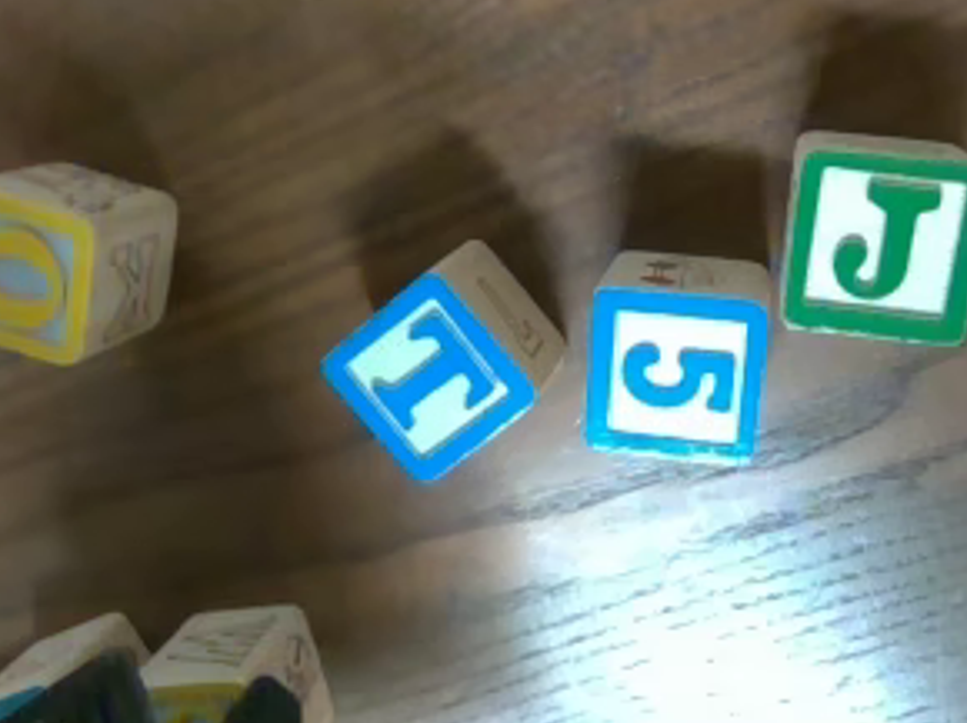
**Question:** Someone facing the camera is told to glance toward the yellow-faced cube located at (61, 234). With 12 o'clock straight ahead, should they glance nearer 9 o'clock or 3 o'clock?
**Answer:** 3 o'clock.

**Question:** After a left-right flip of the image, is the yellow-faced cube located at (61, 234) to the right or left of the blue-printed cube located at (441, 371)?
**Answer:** Right.

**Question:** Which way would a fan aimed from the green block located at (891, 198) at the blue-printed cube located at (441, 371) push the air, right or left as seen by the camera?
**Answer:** Left.

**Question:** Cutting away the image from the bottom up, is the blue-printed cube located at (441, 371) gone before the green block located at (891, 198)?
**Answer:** Yes.

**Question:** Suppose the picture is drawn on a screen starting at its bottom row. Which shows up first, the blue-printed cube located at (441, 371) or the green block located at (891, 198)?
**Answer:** The blue-printed cube.

